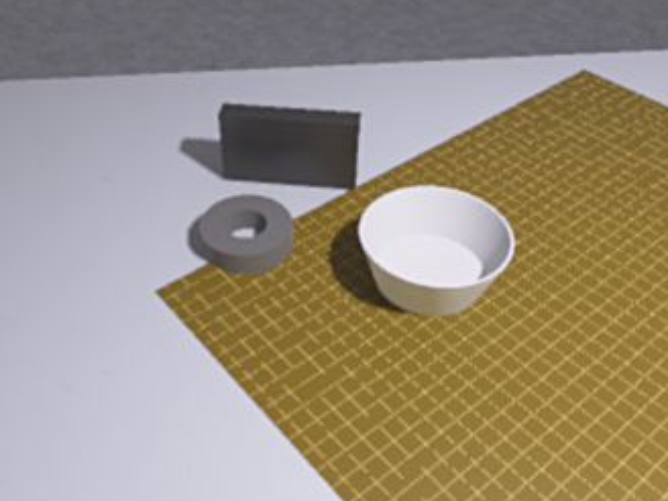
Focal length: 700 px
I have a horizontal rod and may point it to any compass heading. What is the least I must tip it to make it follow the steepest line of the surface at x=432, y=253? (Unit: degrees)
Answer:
0°
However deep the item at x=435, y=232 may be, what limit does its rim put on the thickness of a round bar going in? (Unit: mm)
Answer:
102 millimeters
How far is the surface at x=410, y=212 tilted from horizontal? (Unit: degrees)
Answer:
72°
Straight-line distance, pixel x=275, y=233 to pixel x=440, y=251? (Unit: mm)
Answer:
124 millimeters
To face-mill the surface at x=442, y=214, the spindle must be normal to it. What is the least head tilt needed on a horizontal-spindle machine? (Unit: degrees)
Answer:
18°
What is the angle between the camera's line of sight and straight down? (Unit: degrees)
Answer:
47°
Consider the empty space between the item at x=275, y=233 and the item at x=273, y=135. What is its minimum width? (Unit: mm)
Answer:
40 millimeters
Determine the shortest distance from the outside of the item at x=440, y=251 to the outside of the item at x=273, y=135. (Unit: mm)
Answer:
60 millimeters
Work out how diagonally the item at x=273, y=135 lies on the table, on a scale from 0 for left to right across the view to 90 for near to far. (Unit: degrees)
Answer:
6°
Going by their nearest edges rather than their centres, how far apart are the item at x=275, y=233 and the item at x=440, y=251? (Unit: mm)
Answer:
57 millimeters
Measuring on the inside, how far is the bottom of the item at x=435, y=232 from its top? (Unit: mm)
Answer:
36 millimeters
